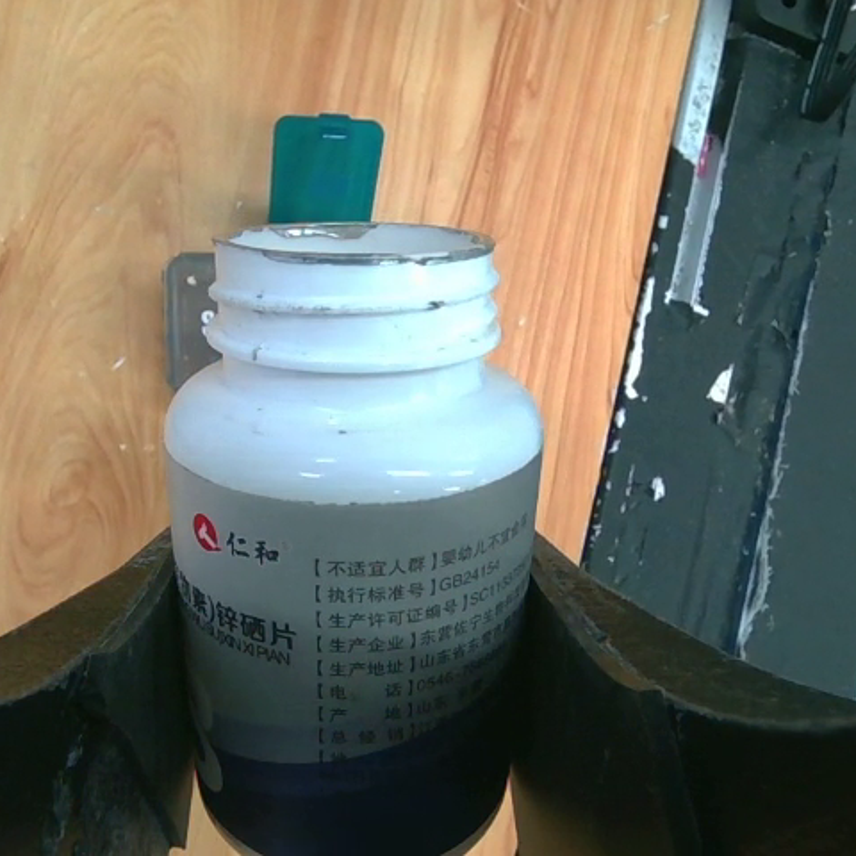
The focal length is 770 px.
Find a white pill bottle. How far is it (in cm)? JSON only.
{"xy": [353, 437], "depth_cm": 8.4}
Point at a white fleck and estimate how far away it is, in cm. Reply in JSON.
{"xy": [726, 375], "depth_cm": 27.3}
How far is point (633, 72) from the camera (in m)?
0.266
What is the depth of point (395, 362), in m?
0.084
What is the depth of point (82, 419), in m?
0.228
